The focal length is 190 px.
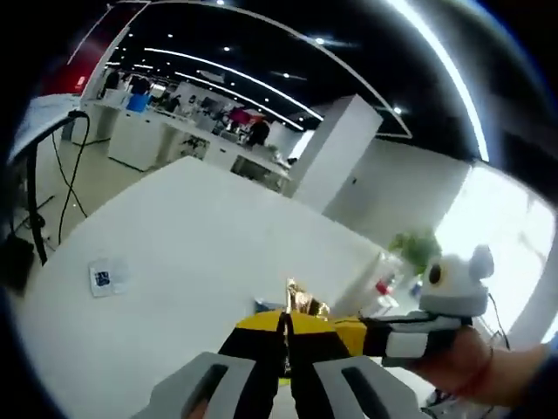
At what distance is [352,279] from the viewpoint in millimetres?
579

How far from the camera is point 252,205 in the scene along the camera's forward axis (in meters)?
0.70

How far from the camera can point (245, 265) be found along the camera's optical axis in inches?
14.53

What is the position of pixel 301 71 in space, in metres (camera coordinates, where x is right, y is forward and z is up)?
(0.269, 2.516, 2.885)

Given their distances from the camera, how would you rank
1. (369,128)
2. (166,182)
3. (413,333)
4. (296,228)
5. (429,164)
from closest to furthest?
(413,333) < (166,182) < (296,228) < (429,164) < (369,128)

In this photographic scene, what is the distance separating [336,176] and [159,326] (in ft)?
9.55

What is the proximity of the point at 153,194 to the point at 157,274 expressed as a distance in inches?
10.89

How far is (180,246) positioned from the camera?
307mm

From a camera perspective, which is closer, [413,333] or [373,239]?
[413,333]

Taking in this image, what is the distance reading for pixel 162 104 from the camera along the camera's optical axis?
3364mm

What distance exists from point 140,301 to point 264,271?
0.26 metres

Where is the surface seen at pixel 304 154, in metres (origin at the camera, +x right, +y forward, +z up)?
(0.299, 2.902, 1.188)

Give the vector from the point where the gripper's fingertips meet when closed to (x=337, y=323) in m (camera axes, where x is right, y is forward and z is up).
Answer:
(0.045, 0.010, -0.030)

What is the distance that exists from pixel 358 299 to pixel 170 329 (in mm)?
280

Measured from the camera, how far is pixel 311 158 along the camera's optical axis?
2.66 metres

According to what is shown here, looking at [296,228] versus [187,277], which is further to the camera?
[296,228]

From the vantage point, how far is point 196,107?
3.86 m

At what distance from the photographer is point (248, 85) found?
4012mm

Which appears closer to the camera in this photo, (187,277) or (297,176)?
(187,277)

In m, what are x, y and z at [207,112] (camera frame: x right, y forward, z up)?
(-2.137, 3.960, 3.093)

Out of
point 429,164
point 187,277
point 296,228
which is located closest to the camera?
point 187,277

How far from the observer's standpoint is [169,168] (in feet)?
1.91

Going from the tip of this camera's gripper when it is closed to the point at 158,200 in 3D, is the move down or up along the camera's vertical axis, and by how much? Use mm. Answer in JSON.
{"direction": "up", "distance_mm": 117}

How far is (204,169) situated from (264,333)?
34.15 inches

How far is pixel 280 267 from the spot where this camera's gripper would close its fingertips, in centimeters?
30.9

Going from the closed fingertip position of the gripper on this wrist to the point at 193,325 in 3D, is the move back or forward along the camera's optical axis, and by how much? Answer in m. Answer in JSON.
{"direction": "forward", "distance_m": 0.070}
